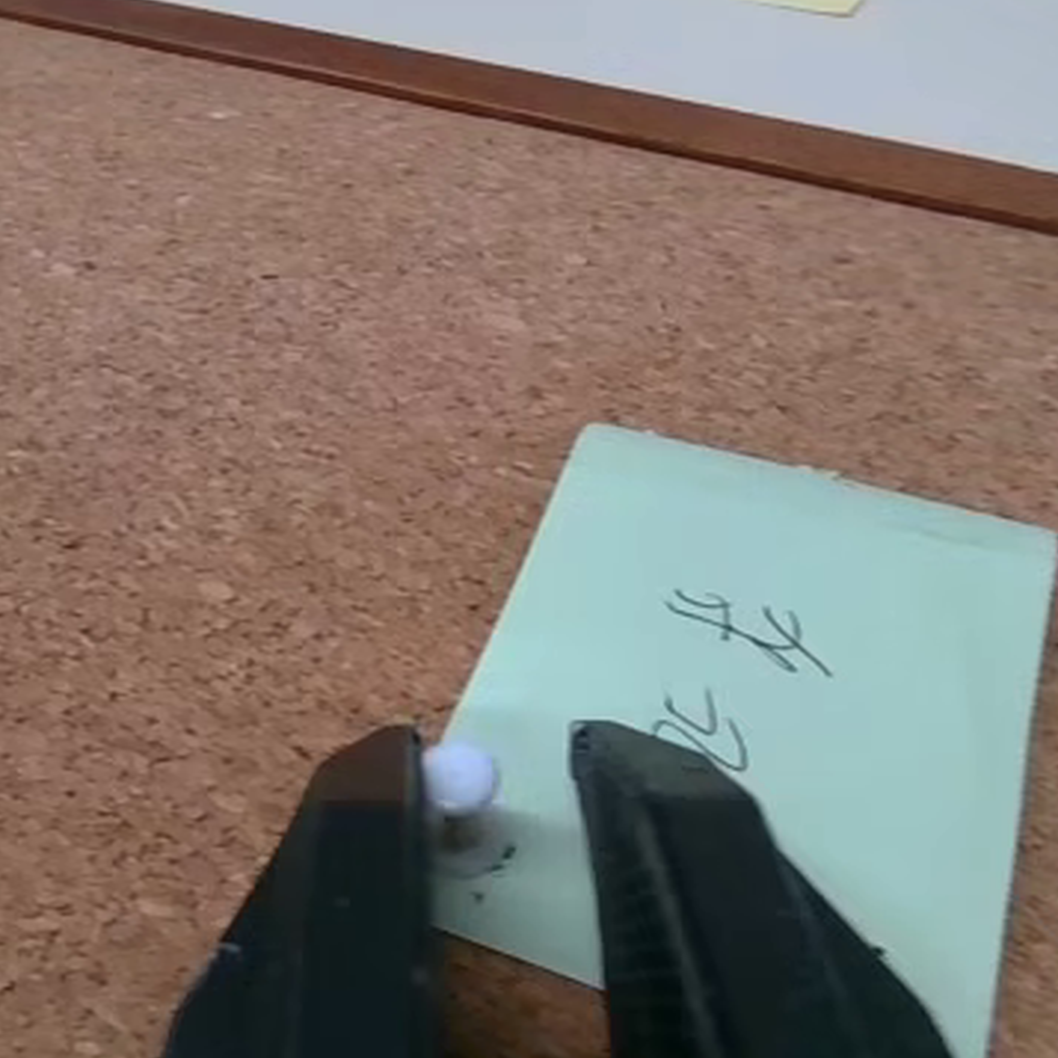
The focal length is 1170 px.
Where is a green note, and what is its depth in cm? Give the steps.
Location: (816, 629)
Edges: (474, 672), (1020, 811)
Span in the image = √((1020 - 474)² + (811 - 672)²) = 563 px
Real span ≈ 5.1 cm
Distance = focal length × real span / span in the image = 1170 × 5.1 / 563 = 10.6 cm
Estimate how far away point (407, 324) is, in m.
0.161
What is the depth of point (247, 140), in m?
0.202
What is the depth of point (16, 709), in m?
0.115
